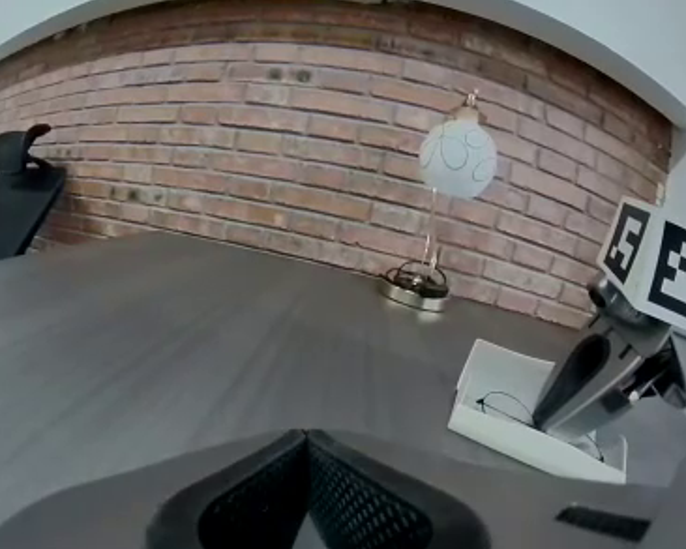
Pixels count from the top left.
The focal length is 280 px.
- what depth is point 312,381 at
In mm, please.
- 234 mm
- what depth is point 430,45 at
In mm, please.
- 570 mm
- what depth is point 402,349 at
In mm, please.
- 339 mm
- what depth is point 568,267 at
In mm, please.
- 658 mm
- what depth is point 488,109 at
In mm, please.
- 595 mm
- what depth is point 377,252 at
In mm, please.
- 685 mm
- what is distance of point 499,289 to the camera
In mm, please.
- 683 mm
